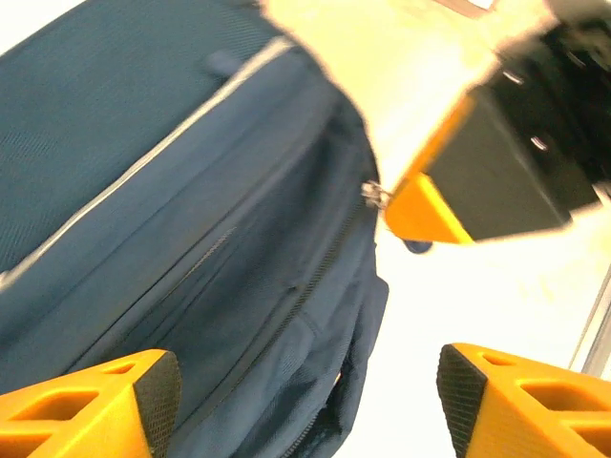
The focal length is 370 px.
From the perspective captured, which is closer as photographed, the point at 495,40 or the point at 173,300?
the point at 173,300

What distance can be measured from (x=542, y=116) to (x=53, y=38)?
0.250m

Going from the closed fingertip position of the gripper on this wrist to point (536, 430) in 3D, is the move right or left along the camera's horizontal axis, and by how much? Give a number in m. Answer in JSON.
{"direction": "right", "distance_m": 0.036}

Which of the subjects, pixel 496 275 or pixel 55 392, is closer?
pixel 55 392

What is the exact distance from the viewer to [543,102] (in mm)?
127

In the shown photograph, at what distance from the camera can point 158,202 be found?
174mm

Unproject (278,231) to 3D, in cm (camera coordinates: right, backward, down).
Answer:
(-1.2, -18.5, 0.2)

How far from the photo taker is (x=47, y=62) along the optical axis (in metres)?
0.205

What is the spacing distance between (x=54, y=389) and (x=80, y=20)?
0.737ft

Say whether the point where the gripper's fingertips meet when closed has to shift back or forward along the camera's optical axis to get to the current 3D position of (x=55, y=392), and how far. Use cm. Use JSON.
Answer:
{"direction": "back", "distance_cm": 2.3}

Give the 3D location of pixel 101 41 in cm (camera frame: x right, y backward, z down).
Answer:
(-11.6, -21.3, -10.7)

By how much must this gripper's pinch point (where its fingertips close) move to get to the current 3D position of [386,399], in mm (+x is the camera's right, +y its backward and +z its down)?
(60, -171, 89)

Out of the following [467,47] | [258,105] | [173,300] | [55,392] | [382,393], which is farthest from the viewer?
[467,47]

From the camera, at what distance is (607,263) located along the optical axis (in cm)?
35.9

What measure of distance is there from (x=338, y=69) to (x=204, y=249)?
0.852 ft

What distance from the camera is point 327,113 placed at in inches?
8.19

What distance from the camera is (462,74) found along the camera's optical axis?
39.9 cm

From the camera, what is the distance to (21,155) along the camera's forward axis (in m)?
0.184

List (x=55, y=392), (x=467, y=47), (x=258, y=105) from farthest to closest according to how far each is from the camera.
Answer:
(x=467, y=47), (x=258, y=105), (x=55, y=392)

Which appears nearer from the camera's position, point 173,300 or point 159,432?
point 159,432

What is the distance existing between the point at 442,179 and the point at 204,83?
14.4 centimetres

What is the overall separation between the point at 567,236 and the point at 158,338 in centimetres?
37.9

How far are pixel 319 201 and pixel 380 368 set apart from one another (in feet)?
0.488

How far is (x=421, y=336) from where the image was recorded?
287mm

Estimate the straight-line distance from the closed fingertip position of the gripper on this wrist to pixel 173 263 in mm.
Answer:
94

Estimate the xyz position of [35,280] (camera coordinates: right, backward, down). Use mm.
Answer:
(-109, -150, 22)

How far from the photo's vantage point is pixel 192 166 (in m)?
0.184
